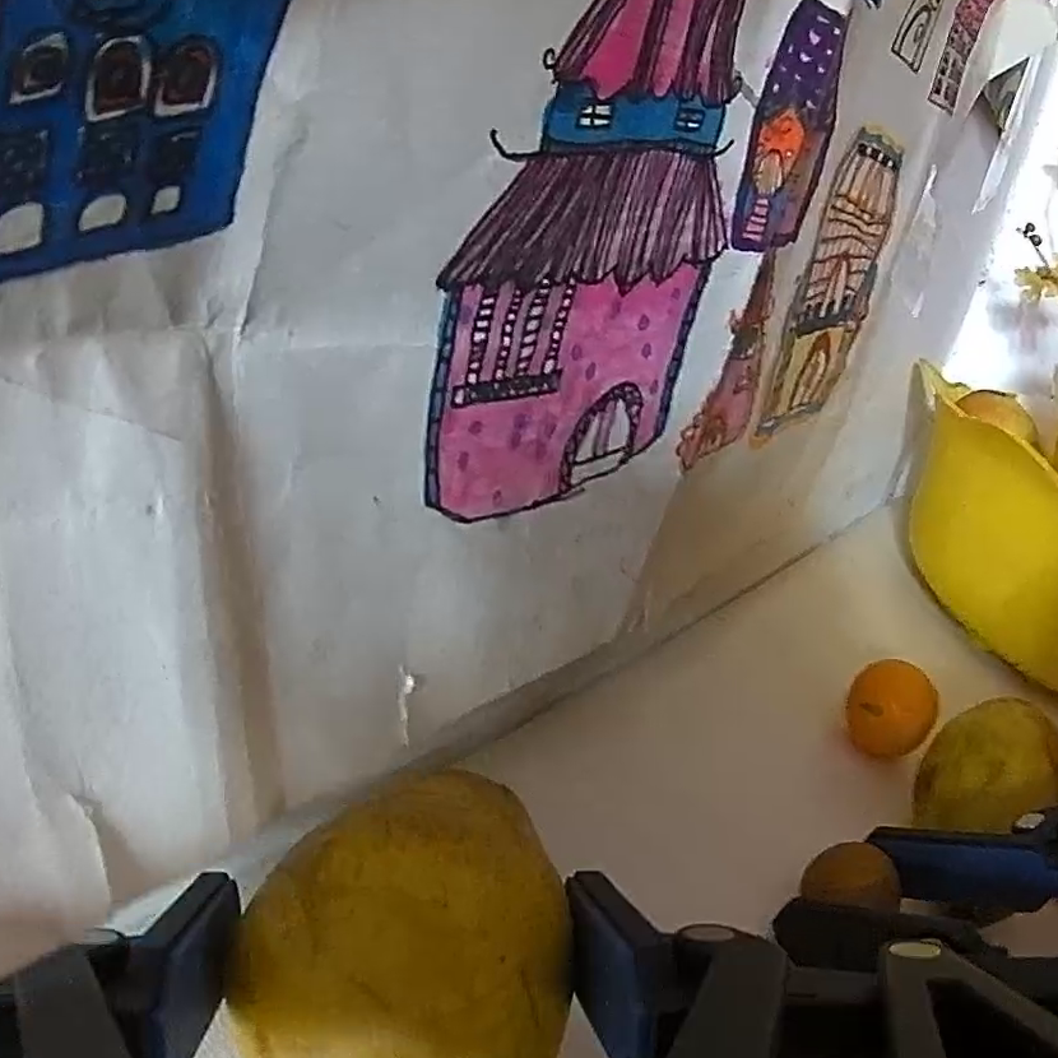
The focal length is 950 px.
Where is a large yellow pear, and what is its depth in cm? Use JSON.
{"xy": [404, 969], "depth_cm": 11.7}
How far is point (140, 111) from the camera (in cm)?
8.4
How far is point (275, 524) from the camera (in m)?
0.129
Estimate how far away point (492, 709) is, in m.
0.232
